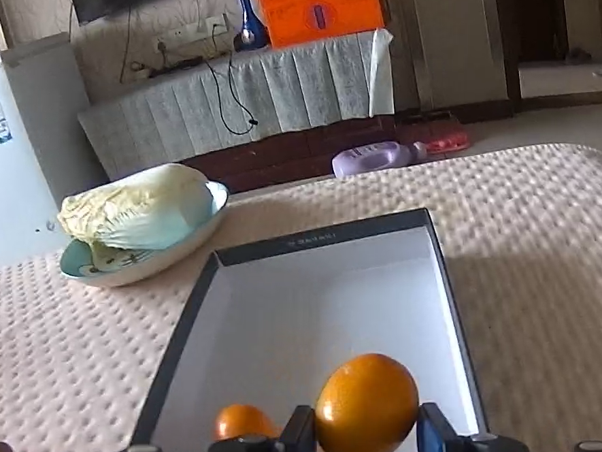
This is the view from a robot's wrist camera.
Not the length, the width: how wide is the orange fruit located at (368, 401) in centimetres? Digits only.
3.2
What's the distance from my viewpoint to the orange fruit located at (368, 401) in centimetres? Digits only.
13.3
